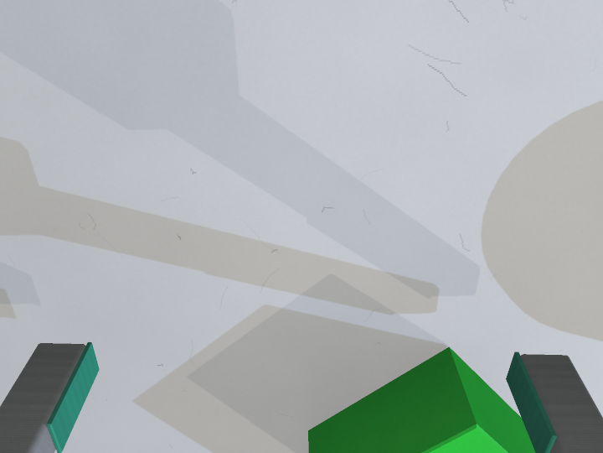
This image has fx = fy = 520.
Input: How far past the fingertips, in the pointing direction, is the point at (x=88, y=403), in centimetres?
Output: 1.1 centimetres from the fingertips.
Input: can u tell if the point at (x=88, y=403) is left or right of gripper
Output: Easy: left.
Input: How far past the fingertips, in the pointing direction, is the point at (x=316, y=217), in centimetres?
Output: 1.5 centimetres or so.
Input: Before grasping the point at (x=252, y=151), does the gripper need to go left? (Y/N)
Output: Y
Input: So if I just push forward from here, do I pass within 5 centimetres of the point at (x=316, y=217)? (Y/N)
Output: Y
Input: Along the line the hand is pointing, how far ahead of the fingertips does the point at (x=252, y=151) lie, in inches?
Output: About 0.6 inches.
